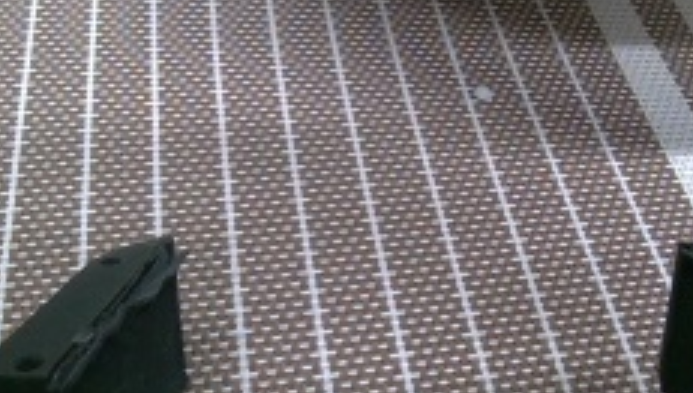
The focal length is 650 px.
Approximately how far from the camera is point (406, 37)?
14.8cm

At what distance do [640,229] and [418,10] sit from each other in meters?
0.070

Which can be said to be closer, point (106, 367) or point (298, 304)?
point (106, 367)

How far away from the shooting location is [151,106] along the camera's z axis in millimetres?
133

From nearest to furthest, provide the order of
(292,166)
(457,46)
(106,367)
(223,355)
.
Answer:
1. (106,367)
2. (223,355)
3. (292,166)
4. (457,46)

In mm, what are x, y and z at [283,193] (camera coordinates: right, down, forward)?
(-12, 0, 122)

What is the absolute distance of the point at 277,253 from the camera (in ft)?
0.378

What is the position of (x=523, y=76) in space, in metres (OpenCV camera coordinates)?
(0.039, -0.026, 0.143)

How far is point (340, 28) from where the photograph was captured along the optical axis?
5.84 inches

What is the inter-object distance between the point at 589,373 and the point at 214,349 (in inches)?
2.43

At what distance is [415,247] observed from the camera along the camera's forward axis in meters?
0.117

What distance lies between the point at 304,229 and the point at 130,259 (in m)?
0.040

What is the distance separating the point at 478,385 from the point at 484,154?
0.157ft

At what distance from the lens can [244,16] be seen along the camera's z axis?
14.9 cm

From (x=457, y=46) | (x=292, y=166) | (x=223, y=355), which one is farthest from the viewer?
(x=457, y=46)

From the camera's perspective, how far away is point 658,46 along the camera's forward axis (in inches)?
5.92

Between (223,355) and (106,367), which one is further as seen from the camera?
(223,355)

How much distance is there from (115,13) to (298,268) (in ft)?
0.247

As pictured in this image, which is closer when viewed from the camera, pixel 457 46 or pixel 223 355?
pixel 223 355

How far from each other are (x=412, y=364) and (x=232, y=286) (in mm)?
33

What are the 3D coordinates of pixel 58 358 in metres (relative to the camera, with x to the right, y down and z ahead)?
(-0.028, 0.016, 0.062)

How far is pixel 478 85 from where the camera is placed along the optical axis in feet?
0.462

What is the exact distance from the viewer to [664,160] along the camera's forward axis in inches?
5.18
